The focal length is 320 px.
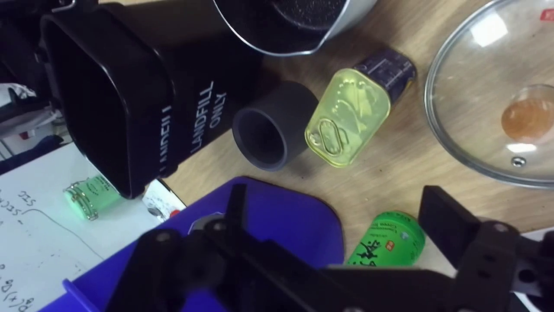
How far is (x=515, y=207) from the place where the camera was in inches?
11.91

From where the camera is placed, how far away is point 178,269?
107 mm

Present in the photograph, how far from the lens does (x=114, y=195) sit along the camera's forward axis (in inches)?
35.95

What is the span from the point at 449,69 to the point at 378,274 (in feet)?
0.837

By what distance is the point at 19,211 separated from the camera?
819mm

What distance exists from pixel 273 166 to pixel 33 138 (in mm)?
2036

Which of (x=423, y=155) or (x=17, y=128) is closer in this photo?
(x=423, y=155)

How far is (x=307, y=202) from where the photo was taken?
1.526 ft

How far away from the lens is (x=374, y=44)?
325 millimetres

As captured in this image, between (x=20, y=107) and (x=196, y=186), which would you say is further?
(x=20, y=107)

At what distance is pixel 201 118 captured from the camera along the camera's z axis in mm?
370

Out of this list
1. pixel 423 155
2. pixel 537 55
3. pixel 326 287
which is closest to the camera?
pixel 326 287

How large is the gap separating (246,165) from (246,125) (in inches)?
6.25

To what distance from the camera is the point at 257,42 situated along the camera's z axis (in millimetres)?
326

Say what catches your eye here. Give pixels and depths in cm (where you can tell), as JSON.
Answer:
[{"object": "glass lid", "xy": [488, 95]}, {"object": "can", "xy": [359, 117], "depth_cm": 27.0}, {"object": "table", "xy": [397, 173], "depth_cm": 36.7}, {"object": "green bottle", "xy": [385, 242], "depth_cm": 35.1}, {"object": "dark cup", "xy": [294, 115], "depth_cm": 36.7}, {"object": "white pot", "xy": [352, 21], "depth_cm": 28.5}]

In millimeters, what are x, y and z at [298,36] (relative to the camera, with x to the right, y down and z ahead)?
(23, -130, 341)

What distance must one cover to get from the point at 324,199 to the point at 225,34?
0.863ft

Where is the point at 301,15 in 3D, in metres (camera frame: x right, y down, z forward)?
(0.027, -0.157, 0.351)
